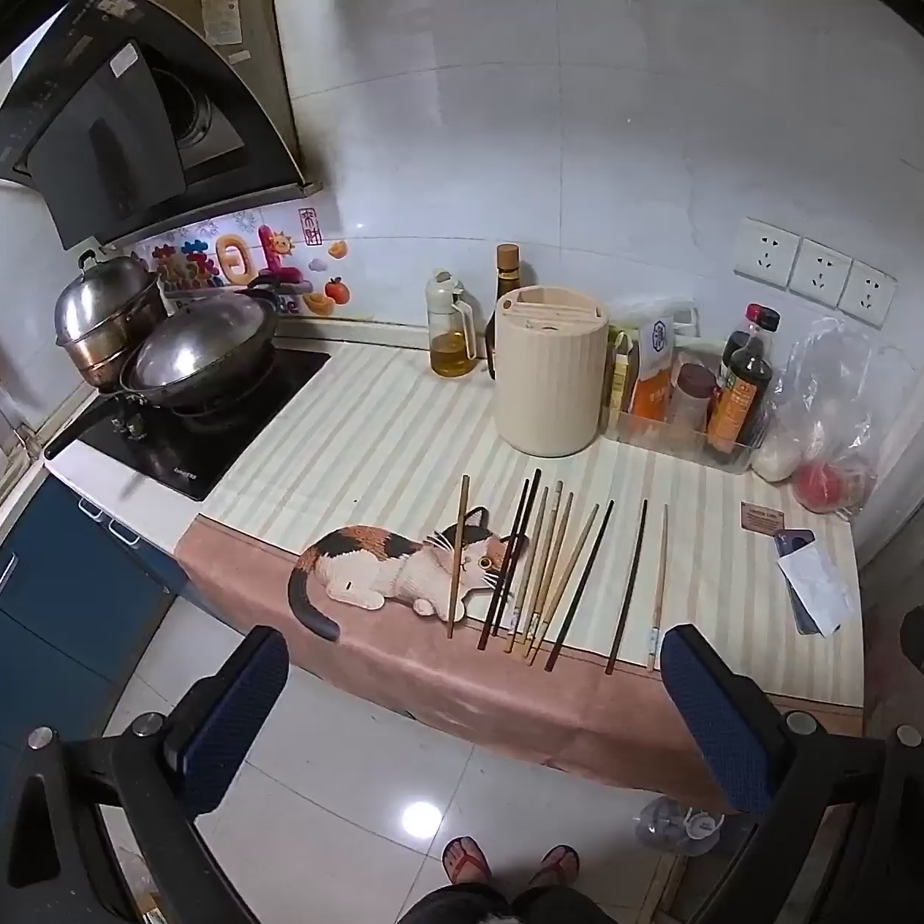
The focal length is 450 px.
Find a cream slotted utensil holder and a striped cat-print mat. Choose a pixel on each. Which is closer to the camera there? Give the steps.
Cream slotted utensil holder: pixel (550, 369), depth ≈ 50.5 cm
Striped cat-print mat: pixel (361, 438), depth ≈ 66.2 cm
Compare the depths: 50.5 < 66.2
Answer: cream slotted utensil holder
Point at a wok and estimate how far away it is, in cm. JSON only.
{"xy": [202, 347], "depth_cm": 61.8}
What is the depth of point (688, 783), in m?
0.407
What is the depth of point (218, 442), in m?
0.681
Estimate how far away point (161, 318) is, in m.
0.809
